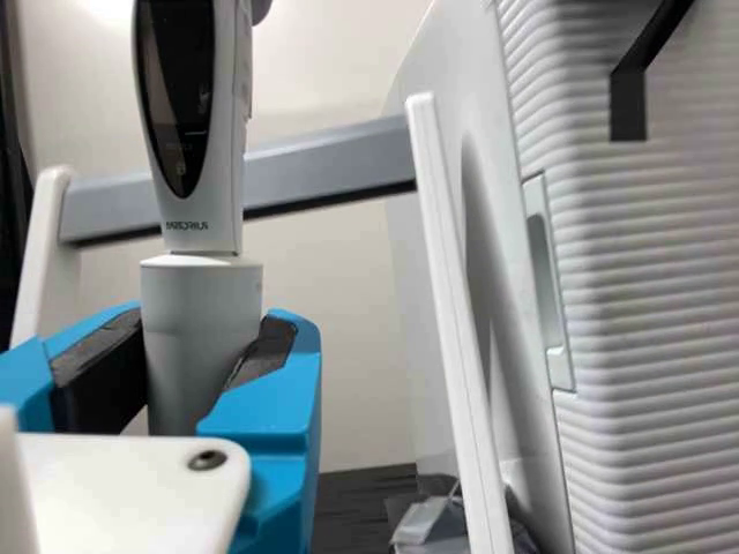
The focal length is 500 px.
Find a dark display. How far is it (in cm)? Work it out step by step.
Location: (176, 34)
Edge pixels: (142, 99), (211, 99)
Span in the image = 211 - 142 = 69 px
Physical span ≈ 1.5 cm
Depth = focal length × physical span / span in the image = 500 × 1.5 / 69 = 10.9 cm
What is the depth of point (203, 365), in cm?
11.0
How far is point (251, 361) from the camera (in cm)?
10.0
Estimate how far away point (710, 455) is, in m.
0.235
